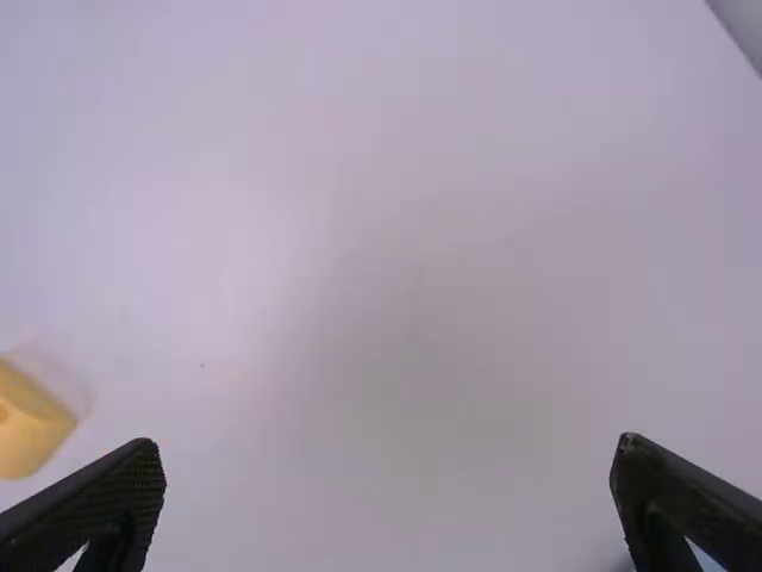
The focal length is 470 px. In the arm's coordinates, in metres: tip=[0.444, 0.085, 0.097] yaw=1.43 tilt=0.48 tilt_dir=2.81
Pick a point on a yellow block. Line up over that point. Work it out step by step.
Yellow block: at (36, 423)
Going straight down, the gripper lands at: (359, 369)
Gap right in the image: about -0.146 m
Gap up in the image: about -0.022 m
Image right, in the arm's axes = (cos(yaw), sin(yaw)) = (cos(1.43), sin(1.43)) = (0.140, 0.990)
Image up, in the arm's axes = (-sin(yaw), cos(yaw)) = (-0.990, 0.140)
Move = gap right * image right + gap up * image up = -0.146 * (0.140, 0.990) + (-0.022) * (-0.990, 0.140) = (0.001, -0.148) m
Goal = tip + move = (0.444, 0.085) + (0.001, -0.148) = (0.445, -0.063) m
Length of the move = sqrt(0.001^2 + (-0.148)^2) = 0.148 m
Already lined up (within 0.02 m)? 0.148 >= 0.02, so no
